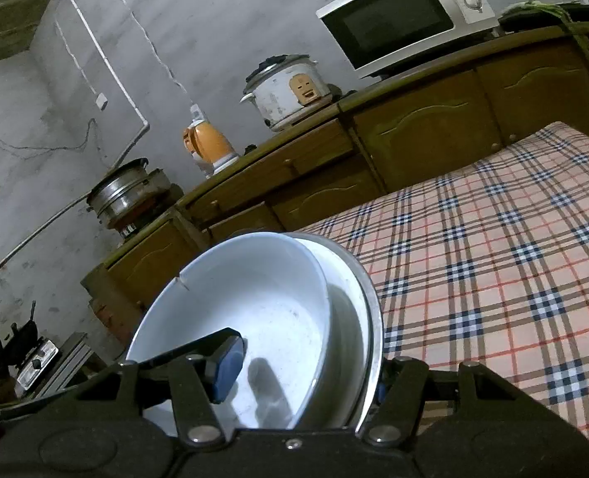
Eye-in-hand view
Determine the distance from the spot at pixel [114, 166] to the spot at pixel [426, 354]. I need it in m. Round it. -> Between the spot at pixel [114, 166] and the spot at pixel [426, 354], the distance is 2.2 m.
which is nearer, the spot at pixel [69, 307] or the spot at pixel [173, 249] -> Of the spot at pixel [69, 307] and the spot at pixel [173, 249], the camera is closer to the spot at pixel [173, 249].
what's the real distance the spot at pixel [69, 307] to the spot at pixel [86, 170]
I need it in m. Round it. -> The 3D distance between the spot at pixel [69, 307] and the spot at pixel [86, 170] comes to 1.0 m.
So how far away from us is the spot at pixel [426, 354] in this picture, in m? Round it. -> The distance from the camera to the spot at pixel [426, 354] comes out to 0.3 m.
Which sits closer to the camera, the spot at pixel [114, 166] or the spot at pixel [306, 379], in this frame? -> For the spot at pixel [114, 166] versus the spot at pixel [306, 379], closer to the camera is the spot at pixel [306, 379].
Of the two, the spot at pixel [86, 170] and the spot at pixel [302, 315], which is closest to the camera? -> In the comparison between the spot at pixel [86, 170] and the spot at pixel [302, 315], the closer to the camera is the spot at pixel [302, 315].
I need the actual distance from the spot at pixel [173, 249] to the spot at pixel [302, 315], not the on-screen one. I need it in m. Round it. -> A string stretched from the spot at pixel [173, 249] to the spot at pixel [302, 315] would measure 1.2 m.
